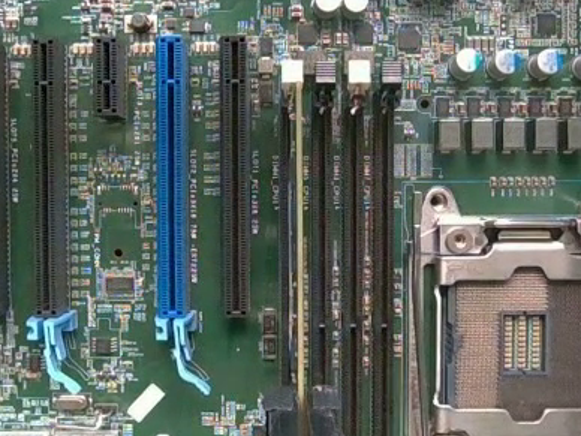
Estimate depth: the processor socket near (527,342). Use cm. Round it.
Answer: 20
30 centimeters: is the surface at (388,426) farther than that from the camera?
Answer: Nope.
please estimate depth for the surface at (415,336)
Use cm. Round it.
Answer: 20
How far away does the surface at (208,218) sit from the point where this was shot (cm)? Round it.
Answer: 20
